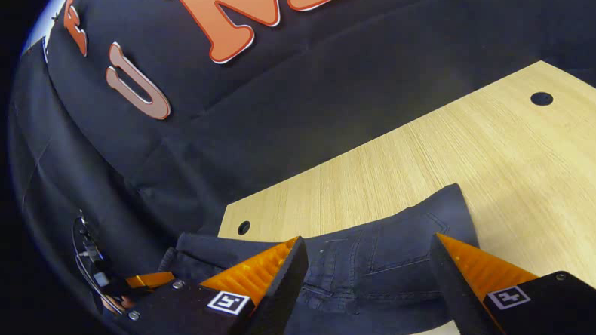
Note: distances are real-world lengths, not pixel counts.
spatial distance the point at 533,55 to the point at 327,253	74 centimetres
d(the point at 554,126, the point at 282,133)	63 centimetres
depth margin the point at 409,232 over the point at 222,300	24 centimetres
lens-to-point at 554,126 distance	25 centimetres
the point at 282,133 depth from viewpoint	63 centimetres
